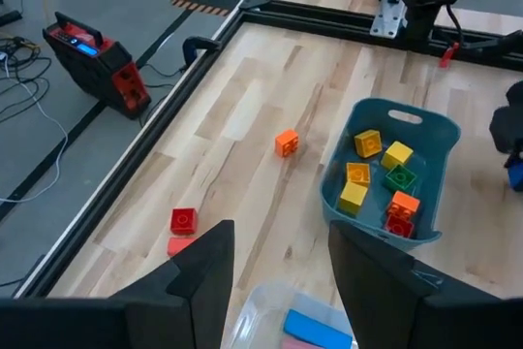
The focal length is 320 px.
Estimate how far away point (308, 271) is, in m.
0.408
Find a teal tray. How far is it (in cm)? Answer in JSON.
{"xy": [429, 134], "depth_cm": 45.4}
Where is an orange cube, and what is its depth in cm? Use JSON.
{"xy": [287, 141], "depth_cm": 48.6}
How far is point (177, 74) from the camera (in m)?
1.952
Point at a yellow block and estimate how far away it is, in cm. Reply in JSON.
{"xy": [397, 155], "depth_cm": 45.5}
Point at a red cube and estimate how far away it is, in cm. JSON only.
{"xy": [184, 222], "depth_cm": 43.5}
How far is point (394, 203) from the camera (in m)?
0.414
